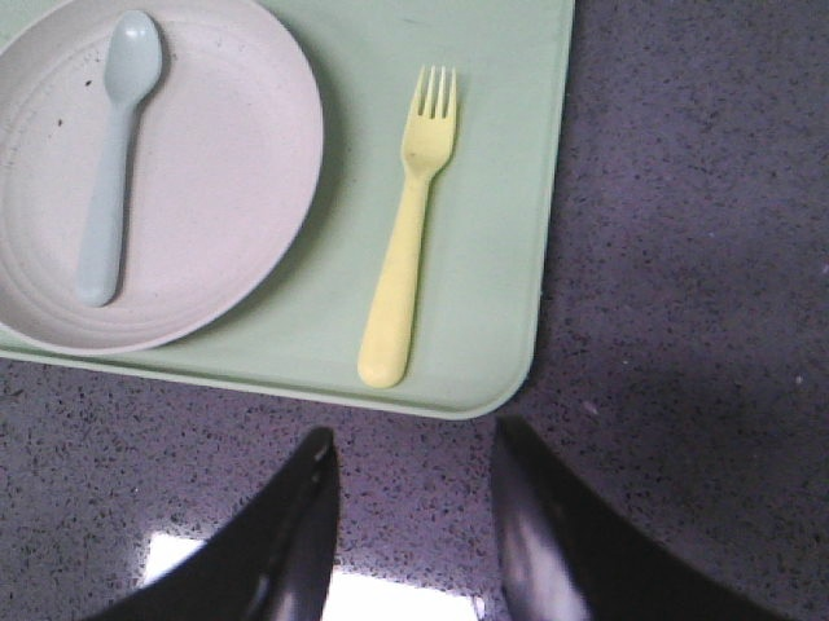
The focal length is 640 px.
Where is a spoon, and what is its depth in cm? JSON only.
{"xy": [134, 57], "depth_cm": 33.9}
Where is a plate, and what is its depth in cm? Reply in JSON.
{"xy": [228, 139], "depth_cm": 32.9}
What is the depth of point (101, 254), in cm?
31.3
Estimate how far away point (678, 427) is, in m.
0.273
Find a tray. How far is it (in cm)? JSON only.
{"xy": [289, 342], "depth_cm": 30.3}
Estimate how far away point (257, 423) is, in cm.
29.8
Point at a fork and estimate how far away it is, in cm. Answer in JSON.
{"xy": [433, 110], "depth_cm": 32.3}
